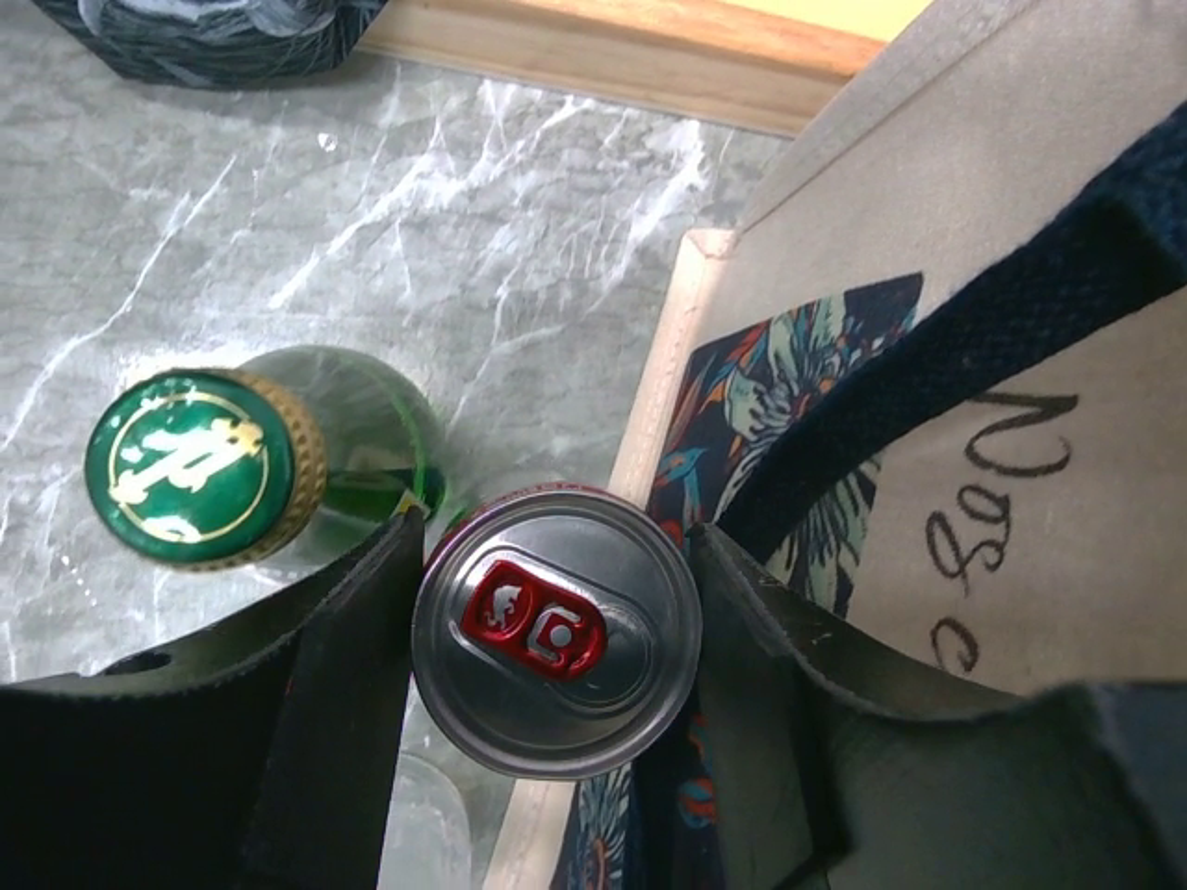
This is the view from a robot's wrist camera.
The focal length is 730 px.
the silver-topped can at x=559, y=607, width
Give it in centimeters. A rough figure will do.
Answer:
5 centimeters.
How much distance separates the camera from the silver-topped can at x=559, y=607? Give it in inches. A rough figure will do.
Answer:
5 inches.
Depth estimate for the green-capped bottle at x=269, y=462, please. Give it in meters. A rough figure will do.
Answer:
0.09 meters.
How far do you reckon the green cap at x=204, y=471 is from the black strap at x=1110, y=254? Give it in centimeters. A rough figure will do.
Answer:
11 centimeters.
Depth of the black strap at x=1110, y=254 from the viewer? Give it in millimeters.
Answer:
74 millimeters.
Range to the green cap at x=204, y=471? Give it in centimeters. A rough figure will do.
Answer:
9 centimeters.
